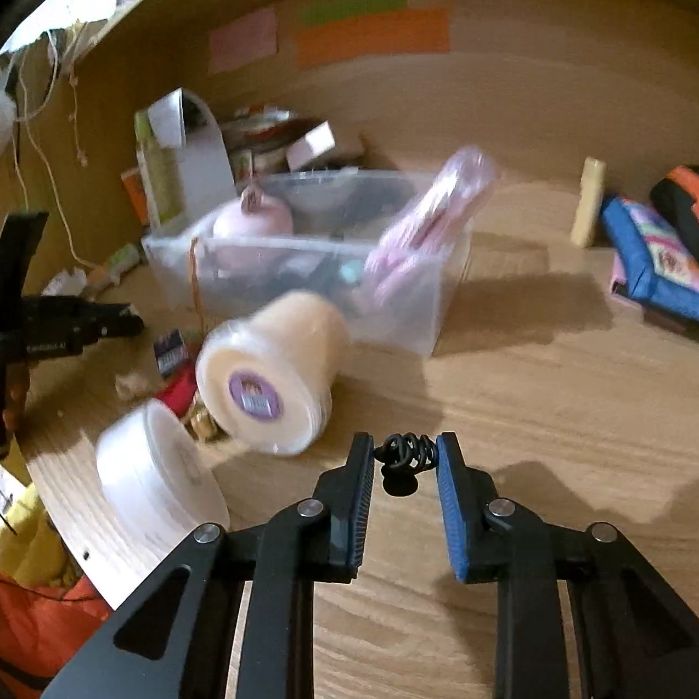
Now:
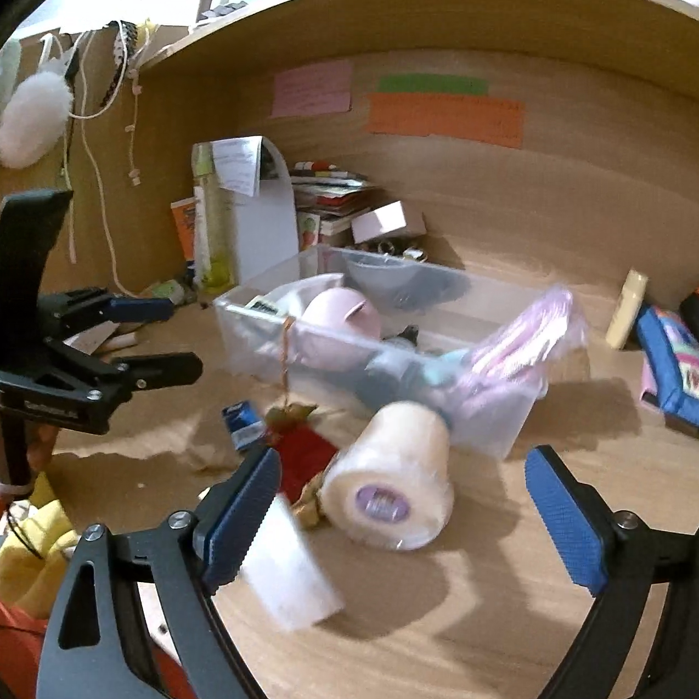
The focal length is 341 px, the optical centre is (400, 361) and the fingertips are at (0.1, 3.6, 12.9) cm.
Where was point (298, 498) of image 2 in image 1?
[190, 407]
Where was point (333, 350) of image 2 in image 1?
[243, 259]
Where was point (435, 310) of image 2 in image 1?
[376, 224]
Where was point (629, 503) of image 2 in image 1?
[598, 404]
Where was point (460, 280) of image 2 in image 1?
[398, 186]
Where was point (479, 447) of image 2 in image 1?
[400, 342]
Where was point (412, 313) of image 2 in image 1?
[351, 228]
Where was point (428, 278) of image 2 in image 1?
[367, 193]
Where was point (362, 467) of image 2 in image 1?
[218, 351]
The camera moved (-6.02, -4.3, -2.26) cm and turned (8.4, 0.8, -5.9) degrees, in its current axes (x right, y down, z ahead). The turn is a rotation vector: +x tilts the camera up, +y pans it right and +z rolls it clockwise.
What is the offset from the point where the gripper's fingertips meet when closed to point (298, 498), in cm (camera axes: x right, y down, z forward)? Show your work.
In image 1: (190, 407)
Lens distortion: too large to triangulate
Depth ≈ 17.5 cm
Right of the camera ≈ -5.8 cm
Down from the camera ≈ 7.8 cm
Offset = (right, down, depth) - fingertips = (-5.8, 7.8, 17.5) - (0.1, 3.6, 12.9) = (-5.9, 4.2, 4.6) cm
Between the fingers? no
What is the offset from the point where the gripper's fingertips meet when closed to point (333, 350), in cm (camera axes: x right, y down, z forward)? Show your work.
In image 1: (243, 259)
Lens distortion: too large to triangulate
Depth ≈ 23.0 cm
Right of the camera = (x - centre x) × depth / focal length = (333 - 400) × 23.0 / 341 = -4.5 cm
Down from the camera = (y - centre y) × depth / focal length = (350 - 361) × 23.0 / 341 = -0.7 cm
Offset = (right, down, depth) - fingertips = (-4.5, -0.7, 23.0) - (0.1, 3.6, 12.9) = (-4.6, -4.3, 10.1) cm
Between the fingers? no
